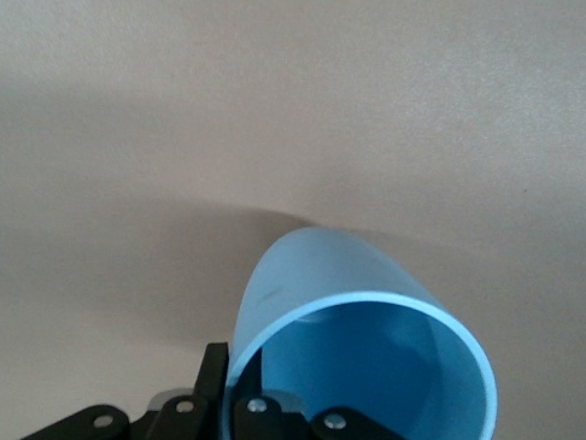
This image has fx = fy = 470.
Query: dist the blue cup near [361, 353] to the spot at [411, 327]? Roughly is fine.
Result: About 29 mm.
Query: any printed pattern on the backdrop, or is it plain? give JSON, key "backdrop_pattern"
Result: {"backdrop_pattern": "plain"}
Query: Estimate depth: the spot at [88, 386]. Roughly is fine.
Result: About 251 mm.
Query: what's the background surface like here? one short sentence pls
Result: It's a plain greyish-beige surface.
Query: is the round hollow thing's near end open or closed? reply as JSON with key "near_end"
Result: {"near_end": "open"}
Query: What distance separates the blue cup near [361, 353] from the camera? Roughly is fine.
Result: About 214 mm.
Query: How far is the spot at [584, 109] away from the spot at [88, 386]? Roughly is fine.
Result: About 289 mm.
